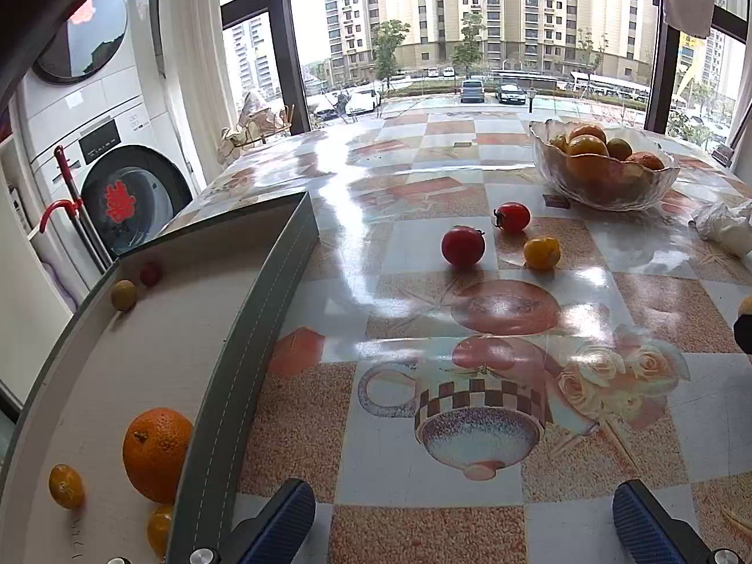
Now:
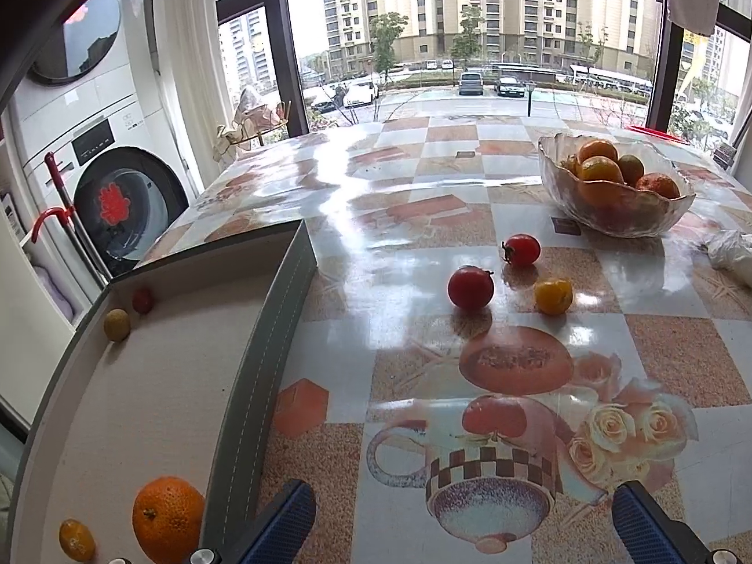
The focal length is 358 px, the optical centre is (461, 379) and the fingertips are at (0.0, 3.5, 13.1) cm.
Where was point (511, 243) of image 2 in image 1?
[502, 210]
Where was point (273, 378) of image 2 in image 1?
[271, 330]
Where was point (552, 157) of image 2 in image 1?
[542, 138]
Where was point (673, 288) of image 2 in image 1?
[661, 253]
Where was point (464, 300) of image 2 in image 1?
[456, 256]
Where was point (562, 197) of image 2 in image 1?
[552, 174]
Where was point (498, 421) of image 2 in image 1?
[487, 357]
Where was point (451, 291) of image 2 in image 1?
[444, 249]
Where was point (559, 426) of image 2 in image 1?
[548, 362]
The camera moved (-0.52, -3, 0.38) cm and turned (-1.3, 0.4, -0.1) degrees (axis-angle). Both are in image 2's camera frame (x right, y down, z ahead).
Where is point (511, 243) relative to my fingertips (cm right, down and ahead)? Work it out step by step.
Same point in image 1: (502, 210)
Lens distortion: too large to triangulate
Depth ~ 19.8 cm
Right of the camera ~ 2.9 cm
Down from the camera ~ -7.9 cm
From the fingertips = (right, down, depth) - fingertips = (2.9, -7.9, 19.8) - (0.0, 3.5, 13.1) = (2.9, -11.4, 6.7) cm
Between the fingers? no
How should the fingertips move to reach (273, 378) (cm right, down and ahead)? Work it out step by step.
Same point in image 1: (271, 330)
Lens distortion: too large to triangulate
Depth ~ 15.1 cm
Right of the camera ~ -8.8 cm
Down from the camera ~ 0.0 cm
From the fingertips = (right, down, depth) - fingertips = (-8.8, 0.0, 15.1) - (0.0, 3.5, 13.1) = (-8.8, -3.5, 2.0) cm
Between the fingers? no
